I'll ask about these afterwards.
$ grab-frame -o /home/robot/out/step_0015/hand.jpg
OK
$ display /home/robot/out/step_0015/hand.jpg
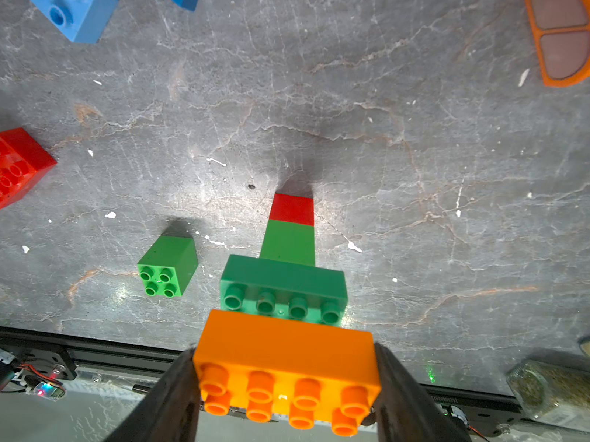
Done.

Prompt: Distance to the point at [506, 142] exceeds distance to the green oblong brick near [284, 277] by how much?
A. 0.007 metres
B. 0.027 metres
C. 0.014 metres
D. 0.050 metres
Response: D. 0.050 metres

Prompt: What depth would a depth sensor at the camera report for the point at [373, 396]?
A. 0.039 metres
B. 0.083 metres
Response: B. 0.083 metres

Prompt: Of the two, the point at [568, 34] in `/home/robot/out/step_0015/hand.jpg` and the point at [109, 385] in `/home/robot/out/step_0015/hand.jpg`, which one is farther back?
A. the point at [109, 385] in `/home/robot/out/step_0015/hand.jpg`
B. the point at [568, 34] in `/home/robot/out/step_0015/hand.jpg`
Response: A. the point at [109, 385] in `/home/robot/out/step_0015/hand.jpg`

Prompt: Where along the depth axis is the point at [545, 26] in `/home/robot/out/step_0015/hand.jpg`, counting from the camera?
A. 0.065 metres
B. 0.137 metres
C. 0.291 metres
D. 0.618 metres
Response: B. 0.137 metres

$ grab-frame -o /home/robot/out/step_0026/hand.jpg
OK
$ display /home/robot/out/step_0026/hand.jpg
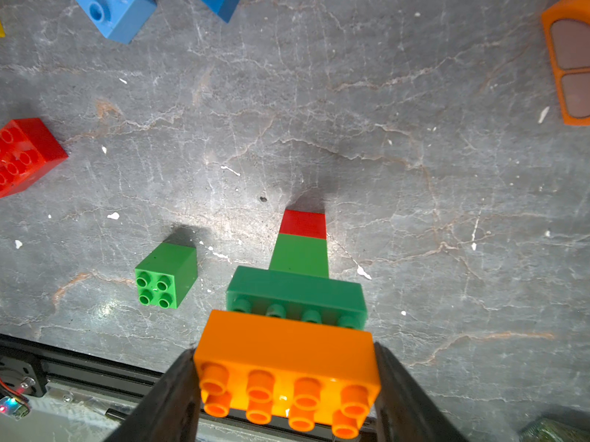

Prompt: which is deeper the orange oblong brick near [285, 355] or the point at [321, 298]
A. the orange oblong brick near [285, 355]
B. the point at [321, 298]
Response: B. the point at [321, 298]

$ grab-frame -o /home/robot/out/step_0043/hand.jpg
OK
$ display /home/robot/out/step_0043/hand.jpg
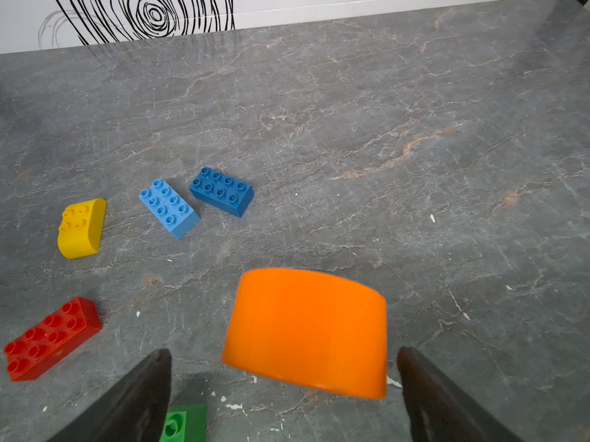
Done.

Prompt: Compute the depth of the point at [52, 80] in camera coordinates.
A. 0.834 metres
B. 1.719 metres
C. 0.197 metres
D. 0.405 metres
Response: D. 0.405 metres

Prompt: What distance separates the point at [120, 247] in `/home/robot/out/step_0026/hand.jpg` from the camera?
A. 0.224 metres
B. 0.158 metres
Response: A. 0.224 metres

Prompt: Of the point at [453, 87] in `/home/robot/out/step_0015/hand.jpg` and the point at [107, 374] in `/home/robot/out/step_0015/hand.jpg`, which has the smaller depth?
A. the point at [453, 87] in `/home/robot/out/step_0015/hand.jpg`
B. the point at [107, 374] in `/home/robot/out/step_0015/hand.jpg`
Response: A. the point at [453, 87] in `/home/robot/out/step_0015/hand.jpg`

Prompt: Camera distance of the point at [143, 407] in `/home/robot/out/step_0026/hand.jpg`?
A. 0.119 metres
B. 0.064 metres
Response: B. 0.064 metres

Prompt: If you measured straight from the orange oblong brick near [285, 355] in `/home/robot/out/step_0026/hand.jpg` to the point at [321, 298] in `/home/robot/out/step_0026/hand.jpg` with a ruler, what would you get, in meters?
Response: 0.030 metres

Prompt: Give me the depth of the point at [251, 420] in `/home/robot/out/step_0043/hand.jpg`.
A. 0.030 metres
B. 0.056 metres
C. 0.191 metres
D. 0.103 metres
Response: C. 0.191 metres

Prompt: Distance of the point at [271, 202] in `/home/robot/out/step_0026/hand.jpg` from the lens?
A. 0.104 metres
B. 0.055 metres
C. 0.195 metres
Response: C. 0.195 metres

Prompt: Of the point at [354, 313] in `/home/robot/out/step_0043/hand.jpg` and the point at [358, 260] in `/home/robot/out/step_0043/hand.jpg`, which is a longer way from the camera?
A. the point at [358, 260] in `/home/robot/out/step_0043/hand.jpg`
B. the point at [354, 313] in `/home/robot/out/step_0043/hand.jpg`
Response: A. the point at [358, 260] in `/home/robot/out/step_0043/hand.jpg`

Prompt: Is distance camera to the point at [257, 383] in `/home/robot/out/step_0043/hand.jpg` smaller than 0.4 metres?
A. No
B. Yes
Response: B. Yes

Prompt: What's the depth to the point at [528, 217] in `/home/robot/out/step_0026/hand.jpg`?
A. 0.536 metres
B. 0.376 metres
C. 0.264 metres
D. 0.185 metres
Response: D. 0.185 metres

